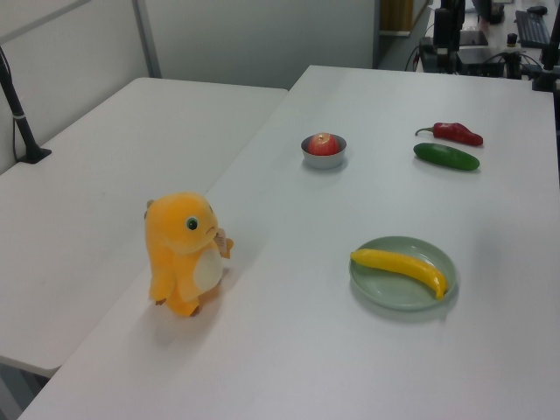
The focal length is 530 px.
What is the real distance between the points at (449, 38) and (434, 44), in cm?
3.0
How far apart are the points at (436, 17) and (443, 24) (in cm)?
1.8
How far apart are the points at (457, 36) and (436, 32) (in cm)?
12.2
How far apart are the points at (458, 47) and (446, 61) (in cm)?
9.2
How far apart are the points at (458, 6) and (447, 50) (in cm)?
8.1
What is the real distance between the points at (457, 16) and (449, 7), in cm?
2.4
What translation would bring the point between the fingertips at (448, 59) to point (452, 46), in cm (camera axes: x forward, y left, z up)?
2.7, -1.7, 3.1
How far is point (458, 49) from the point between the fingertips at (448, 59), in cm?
4.4
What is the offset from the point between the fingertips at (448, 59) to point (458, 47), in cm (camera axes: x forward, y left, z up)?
2.3, -2.6, 2.8
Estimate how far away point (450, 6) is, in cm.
90.0
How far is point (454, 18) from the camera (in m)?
0.917
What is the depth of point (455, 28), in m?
0.916
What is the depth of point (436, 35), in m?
0.902
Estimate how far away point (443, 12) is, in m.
0.883
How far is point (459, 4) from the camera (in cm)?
93.8
